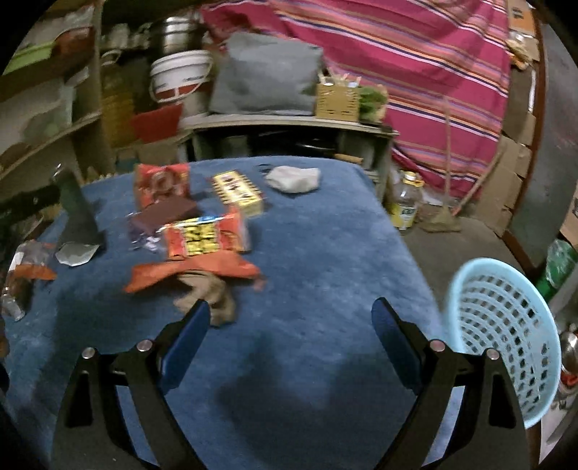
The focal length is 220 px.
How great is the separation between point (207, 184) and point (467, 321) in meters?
0.539

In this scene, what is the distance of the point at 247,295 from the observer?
0.199m

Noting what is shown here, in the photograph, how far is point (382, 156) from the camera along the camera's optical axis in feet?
2.434

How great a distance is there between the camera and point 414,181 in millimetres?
931

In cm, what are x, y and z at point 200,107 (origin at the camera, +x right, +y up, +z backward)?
(-41.4, 60.2, -84.2)

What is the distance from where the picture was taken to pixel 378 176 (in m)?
0.796

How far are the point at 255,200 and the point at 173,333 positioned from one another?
23.9 cm

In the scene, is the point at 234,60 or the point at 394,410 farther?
the point at 234,60

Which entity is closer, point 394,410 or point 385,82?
point 394,410

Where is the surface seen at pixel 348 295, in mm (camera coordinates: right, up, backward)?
(55, -54, -198)

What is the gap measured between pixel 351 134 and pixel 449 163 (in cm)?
75.7

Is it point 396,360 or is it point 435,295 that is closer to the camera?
point 396,360

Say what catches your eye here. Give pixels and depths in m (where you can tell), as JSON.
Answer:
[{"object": "torn orange wrapper", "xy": [205, 263], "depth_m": 0.208}, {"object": "orange snack wrapper", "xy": [206, 239], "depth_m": 0.230}, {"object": "light blue basket", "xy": [506, 347]}]

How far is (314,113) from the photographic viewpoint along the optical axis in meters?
0.729

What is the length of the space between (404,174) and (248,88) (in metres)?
0.813

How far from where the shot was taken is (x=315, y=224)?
283 mm

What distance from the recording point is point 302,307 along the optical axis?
190mm

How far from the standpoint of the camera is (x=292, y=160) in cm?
44.8
